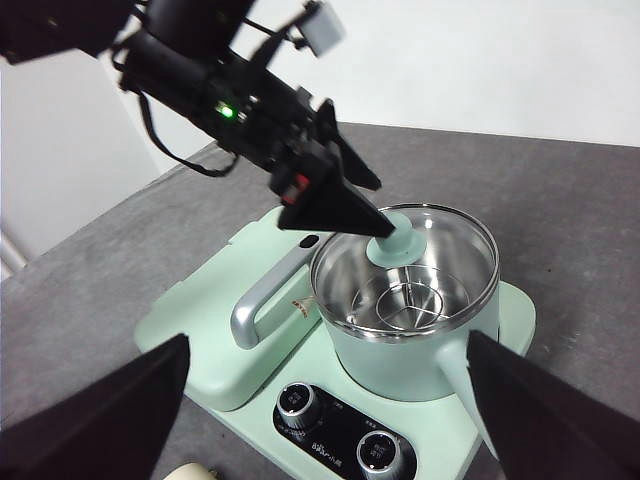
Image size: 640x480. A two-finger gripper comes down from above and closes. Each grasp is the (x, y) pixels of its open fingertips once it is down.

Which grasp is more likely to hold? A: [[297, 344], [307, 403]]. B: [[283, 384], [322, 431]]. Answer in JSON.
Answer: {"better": "B", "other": "finger_hits_object"}

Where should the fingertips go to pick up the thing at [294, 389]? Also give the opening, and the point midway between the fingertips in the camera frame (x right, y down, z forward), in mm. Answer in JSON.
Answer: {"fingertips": [[294, 377], [306, 445]], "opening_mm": 66, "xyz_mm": [-24, 146, 389]}

